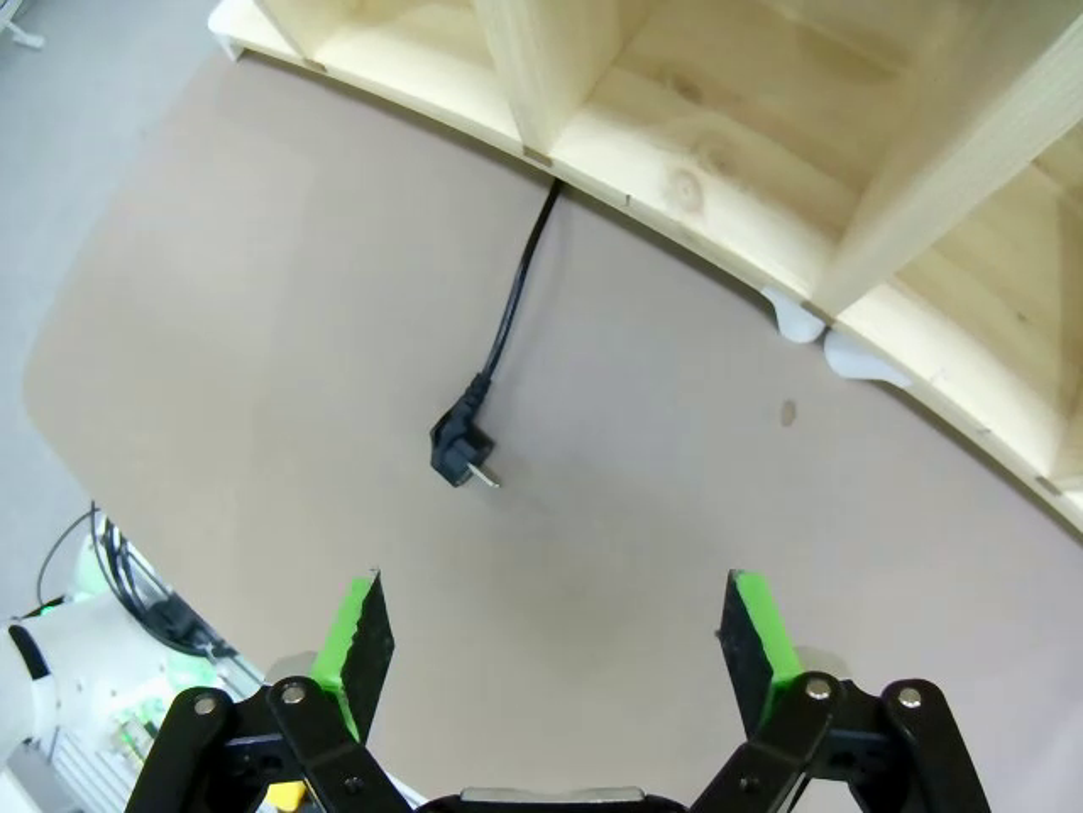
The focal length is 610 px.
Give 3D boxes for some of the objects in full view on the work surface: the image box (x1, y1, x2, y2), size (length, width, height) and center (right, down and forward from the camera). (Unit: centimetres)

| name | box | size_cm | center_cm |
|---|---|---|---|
| black power plug | [430, 180, 562, 488] | [20.0, 4.2, 3.3] | [-2.5, -4.9, 38.1] |

